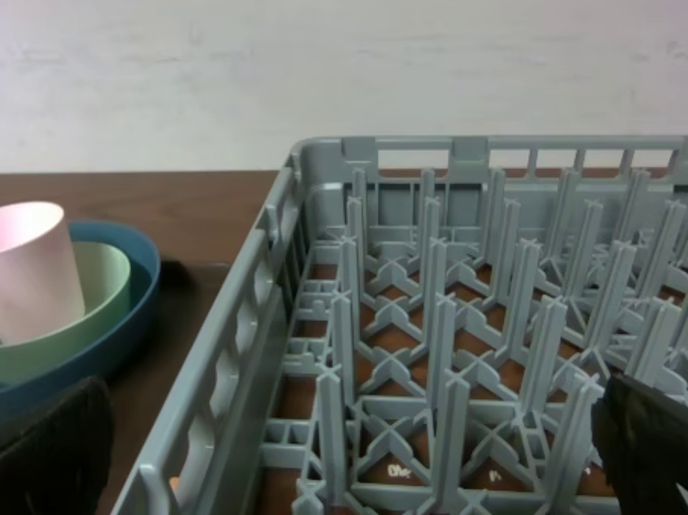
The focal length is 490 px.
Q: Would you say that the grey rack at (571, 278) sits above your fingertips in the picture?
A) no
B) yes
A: B
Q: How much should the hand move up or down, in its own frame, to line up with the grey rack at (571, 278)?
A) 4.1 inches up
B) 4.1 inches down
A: B
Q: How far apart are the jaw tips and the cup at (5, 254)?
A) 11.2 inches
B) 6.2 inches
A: A
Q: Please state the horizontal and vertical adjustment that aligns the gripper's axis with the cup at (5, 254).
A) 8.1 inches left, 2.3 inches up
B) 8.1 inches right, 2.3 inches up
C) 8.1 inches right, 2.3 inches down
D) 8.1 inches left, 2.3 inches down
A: D
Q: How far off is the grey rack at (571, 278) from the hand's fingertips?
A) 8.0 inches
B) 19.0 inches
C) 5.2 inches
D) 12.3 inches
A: D
